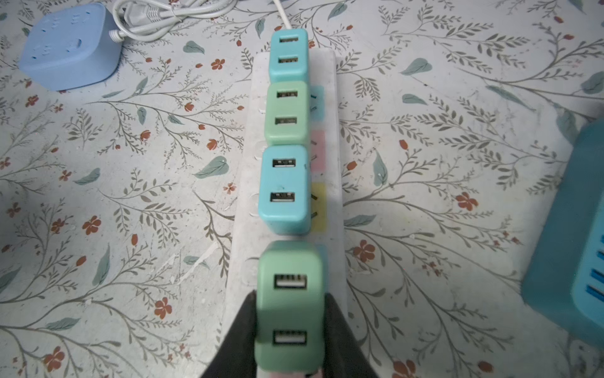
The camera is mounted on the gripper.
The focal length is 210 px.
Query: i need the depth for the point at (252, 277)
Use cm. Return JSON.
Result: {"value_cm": 13.8}
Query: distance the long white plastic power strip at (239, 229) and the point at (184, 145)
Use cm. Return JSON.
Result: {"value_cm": 11.8}
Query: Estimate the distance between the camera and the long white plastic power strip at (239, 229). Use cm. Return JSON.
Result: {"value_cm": 15.1}
